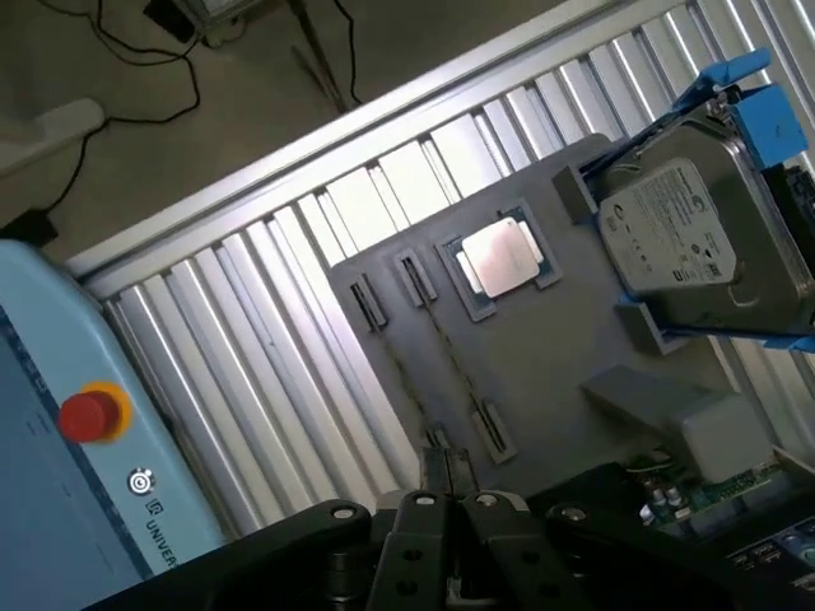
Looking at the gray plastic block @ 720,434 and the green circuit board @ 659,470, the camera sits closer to the gray plastic block.
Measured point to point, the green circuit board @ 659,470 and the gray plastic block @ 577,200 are 16.5 centimetres apart.
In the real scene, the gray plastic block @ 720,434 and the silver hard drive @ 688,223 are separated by 9.6 centimetres, point to point.
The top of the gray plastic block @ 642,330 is 4.7 centimetres above the table.
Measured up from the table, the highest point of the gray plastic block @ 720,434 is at 14.7 centimetres.
